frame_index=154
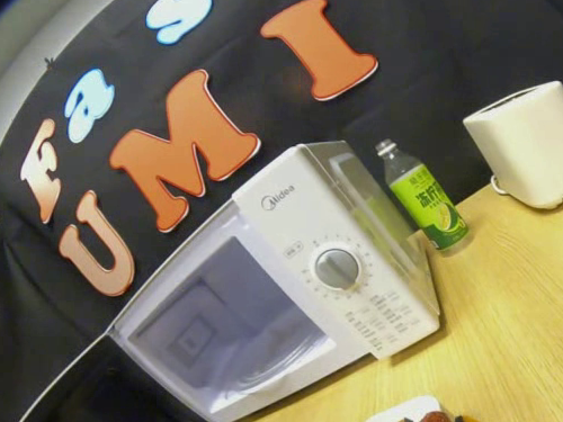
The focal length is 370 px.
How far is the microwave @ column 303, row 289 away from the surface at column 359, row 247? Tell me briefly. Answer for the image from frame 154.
Somewhere around 9.1 centimeters.

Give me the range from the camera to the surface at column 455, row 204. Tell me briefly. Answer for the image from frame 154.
Its depth is about 70.4 centimeters.

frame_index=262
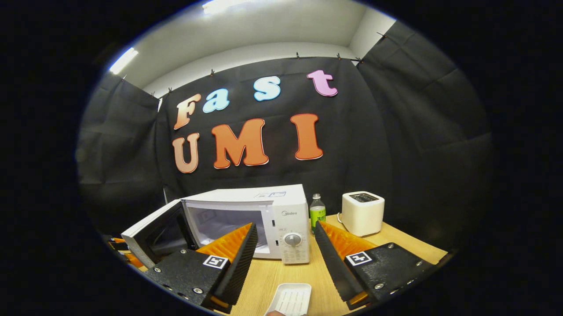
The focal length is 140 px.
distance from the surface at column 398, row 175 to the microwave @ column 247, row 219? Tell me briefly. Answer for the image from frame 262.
89.9 centimeters or so.

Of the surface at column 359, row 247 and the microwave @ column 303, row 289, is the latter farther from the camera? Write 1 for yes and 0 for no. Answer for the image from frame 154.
1

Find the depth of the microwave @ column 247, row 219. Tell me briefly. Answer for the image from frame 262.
Somewhere near 59.2 centimeters.

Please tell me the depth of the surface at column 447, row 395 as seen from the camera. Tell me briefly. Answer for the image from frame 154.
22.8 centimeters from the camera.

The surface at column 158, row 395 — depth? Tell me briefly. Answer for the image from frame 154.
45.1 centimeters or so.

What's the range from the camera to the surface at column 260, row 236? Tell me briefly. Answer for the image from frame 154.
It's 36.0 centimeters away.

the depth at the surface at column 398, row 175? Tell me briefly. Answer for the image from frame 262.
About 61.9 centimeters from the camera.

